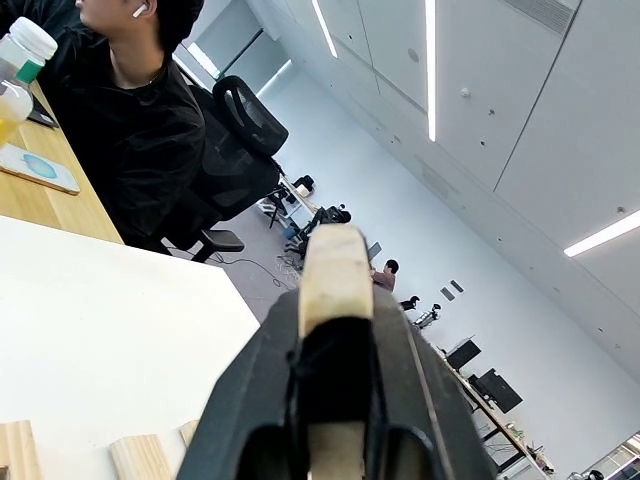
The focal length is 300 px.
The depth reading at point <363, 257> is 2.8 inches.
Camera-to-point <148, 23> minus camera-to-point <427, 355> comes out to 25.2 inches.
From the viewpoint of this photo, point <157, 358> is 15.7 inches away.
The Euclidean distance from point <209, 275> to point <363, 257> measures 26.1 inches.
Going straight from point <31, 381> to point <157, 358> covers 5.5 inches.
